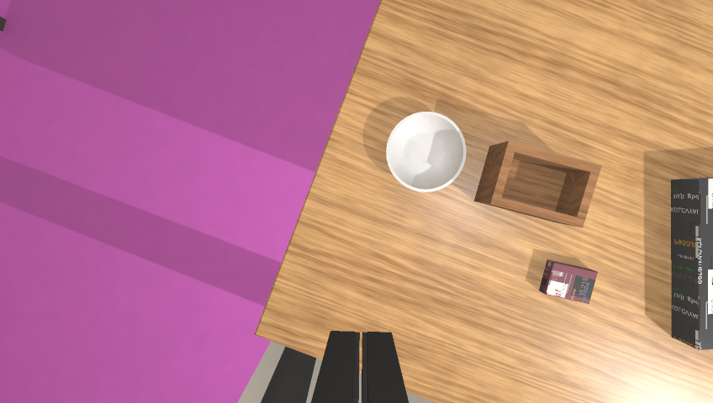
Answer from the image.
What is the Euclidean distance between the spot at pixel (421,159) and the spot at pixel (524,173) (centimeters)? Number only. 11.1
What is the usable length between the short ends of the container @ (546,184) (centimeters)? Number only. 7.7
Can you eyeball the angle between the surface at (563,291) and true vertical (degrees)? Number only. 90
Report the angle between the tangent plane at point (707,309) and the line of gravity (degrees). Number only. 90
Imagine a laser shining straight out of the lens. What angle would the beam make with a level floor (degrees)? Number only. 87
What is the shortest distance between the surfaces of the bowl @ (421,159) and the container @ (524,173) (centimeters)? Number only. 2.7
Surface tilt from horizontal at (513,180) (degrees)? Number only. 0
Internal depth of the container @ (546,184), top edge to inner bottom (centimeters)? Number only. 3.5
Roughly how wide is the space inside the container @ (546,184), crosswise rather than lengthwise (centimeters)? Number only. 4.6
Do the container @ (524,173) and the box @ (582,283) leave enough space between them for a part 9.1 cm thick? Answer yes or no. No.
